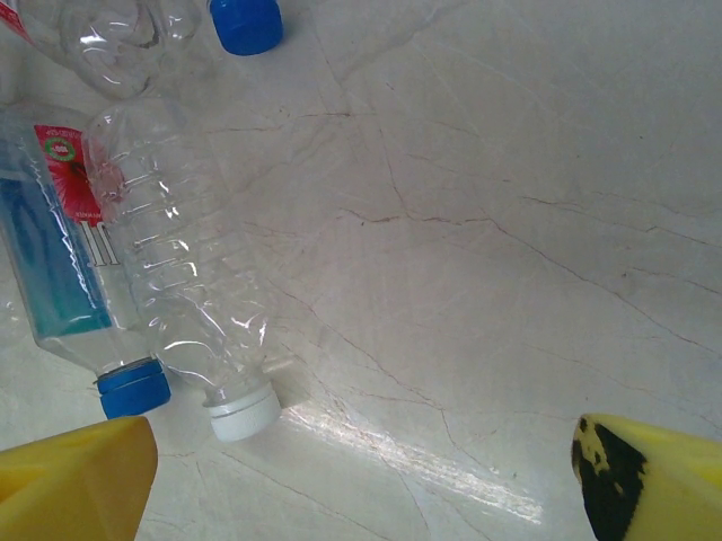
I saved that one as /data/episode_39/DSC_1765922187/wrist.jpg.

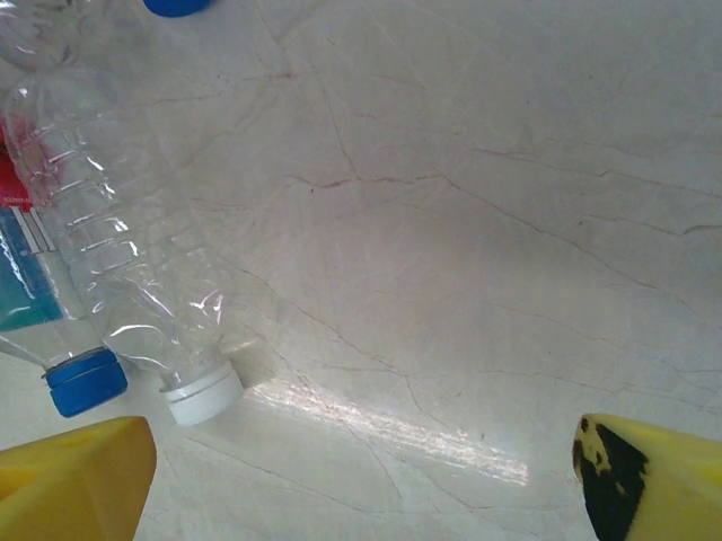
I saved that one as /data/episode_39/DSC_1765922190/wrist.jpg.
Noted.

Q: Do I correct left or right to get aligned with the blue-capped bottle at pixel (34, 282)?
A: Left.
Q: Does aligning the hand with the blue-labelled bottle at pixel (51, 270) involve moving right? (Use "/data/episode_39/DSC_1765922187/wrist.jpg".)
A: Nope.
